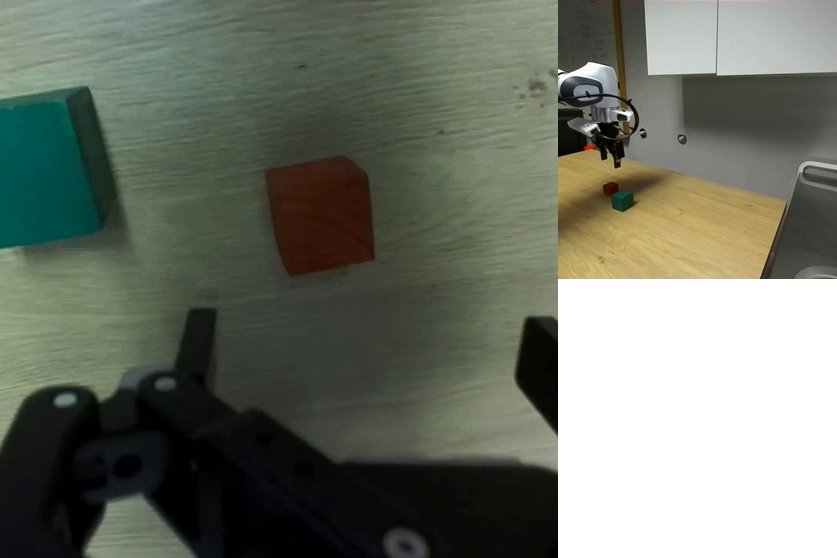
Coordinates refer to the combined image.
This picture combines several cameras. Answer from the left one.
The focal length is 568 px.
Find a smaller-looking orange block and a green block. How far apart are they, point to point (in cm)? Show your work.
Smaller-looking orange block: pixel (324, 215), depth: about 25.2 cm
Green block: pixel (17, 172), depth: about 20.4 cm
Difference across the image: about 11.7 cm
Depth difference = 25.2 - 20.4 = 4.8 cm
Distance = sqrt(difference across the image^2 + depth difference^2) = sqrt(11.7^2 + 4.8^2) = 12.6 cm
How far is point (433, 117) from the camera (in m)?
0.27
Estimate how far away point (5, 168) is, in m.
0.20
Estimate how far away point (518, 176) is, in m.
0.28
